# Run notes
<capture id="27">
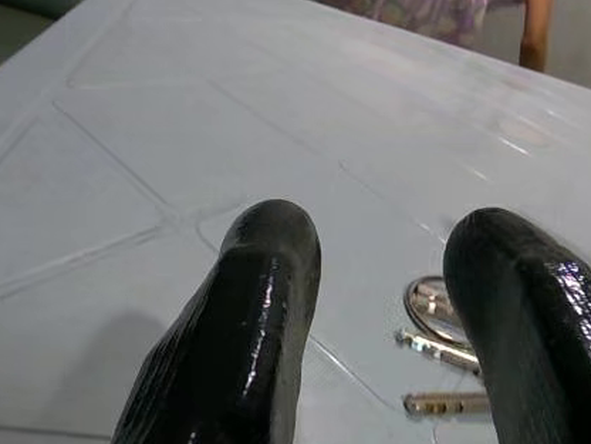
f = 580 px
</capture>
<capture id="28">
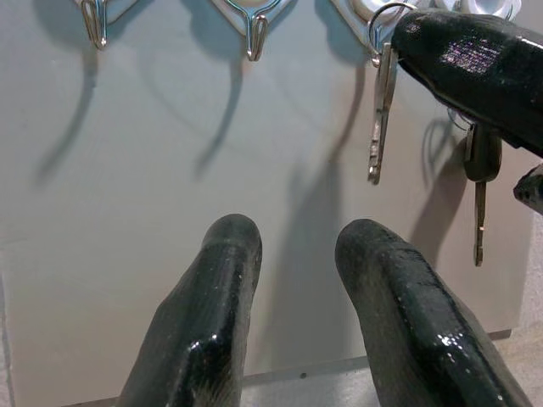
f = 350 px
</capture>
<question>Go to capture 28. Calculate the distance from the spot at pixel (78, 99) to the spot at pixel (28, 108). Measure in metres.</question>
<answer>0.017 m</answer>
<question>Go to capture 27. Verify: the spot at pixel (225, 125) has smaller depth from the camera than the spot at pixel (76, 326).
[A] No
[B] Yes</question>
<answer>A</answer>
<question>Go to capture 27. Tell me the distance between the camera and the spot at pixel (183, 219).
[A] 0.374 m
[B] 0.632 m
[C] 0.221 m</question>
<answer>C</answer>
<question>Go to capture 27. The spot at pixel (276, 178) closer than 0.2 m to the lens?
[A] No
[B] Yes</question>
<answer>A</answer>
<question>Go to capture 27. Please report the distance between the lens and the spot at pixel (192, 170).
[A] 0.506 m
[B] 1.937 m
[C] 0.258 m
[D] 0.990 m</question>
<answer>C</answer>
